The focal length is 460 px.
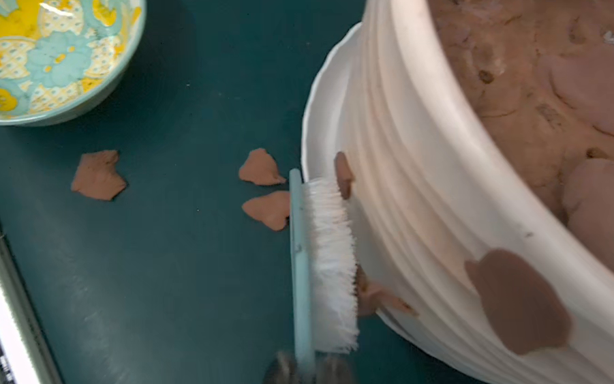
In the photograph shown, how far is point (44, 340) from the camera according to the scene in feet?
0.833

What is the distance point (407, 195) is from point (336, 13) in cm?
23.2

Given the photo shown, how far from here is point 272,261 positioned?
0.272m

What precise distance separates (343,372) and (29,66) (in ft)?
0.948

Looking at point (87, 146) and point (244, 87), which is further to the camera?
point (244, 87)

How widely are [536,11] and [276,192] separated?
163 millimetres

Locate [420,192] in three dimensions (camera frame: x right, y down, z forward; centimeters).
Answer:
(3.0, -0.1, 12.5)

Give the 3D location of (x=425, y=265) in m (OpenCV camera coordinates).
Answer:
(0.035, 0.019, 0.141)

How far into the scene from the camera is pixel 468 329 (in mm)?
144

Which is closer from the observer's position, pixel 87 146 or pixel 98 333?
pixel 98 333

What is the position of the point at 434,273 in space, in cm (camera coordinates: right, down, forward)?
(3.7, 2.1, 13.9)

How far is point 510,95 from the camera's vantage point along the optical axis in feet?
0.587

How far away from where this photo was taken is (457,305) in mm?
139

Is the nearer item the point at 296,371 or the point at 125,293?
the point at 296,371

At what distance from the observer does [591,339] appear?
0.107 metres

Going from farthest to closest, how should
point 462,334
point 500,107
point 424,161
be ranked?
1. point 500,107
2. point 462,334
3. point 424,161

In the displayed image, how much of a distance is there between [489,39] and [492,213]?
105 mm

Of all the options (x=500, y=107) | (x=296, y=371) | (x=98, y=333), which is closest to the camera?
(x=296, y=371)

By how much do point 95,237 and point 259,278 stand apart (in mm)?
97

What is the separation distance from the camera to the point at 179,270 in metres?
0.264

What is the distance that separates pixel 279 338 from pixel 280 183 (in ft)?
0.271

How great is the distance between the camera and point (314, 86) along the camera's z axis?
29.0 cm

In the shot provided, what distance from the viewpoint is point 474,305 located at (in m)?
0.132
